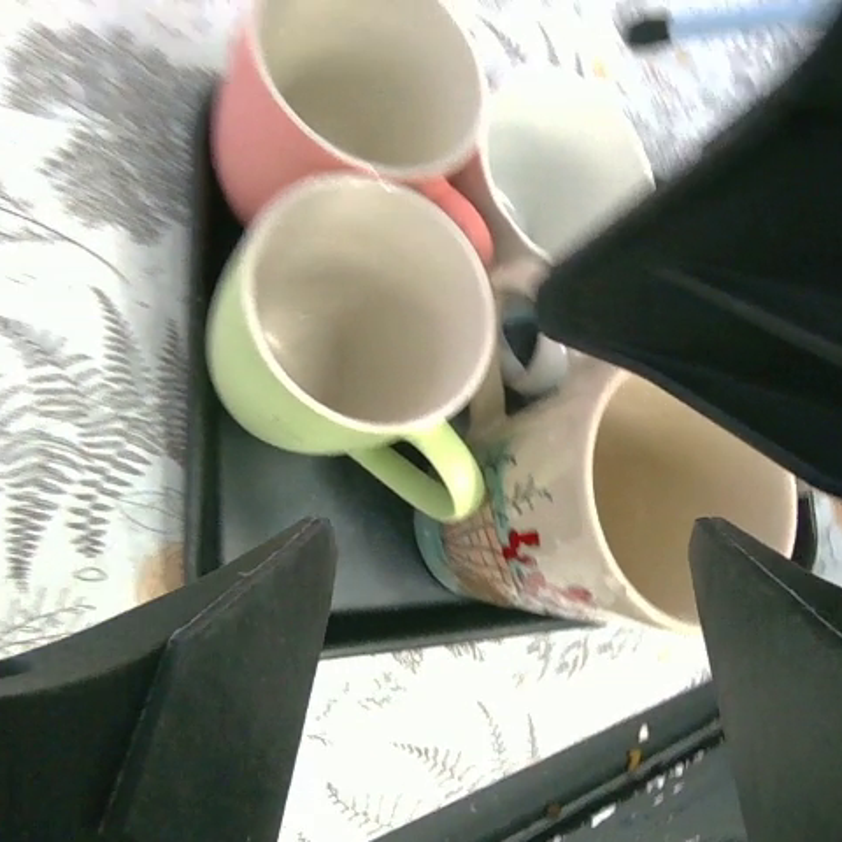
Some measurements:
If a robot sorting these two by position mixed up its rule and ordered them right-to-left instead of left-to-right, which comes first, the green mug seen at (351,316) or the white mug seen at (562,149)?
the white mug
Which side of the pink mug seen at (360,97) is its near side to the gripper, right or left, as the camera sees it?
right
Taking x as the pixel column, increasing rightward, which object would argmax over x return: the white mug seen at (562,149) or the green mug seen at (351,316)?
the white mug
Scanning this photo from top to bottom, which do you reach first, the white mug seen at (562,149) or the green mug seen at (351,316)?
the white mug
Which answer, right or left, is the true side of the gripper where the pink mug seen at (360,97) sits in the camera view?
left
